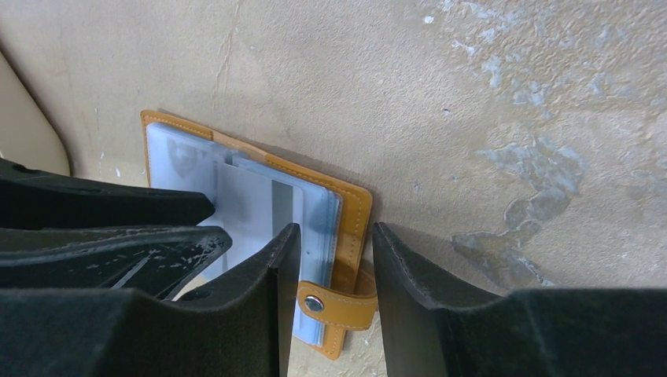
Estimate how far from the lens the card holder at (346, 314) is. Report lengths in inches. Just the number.
Answer:
6.2
Tell me the sideways offset of the card holder at (346, 314) relative to the end effector. Report lengths in inches.
Answer:
right: 0.2
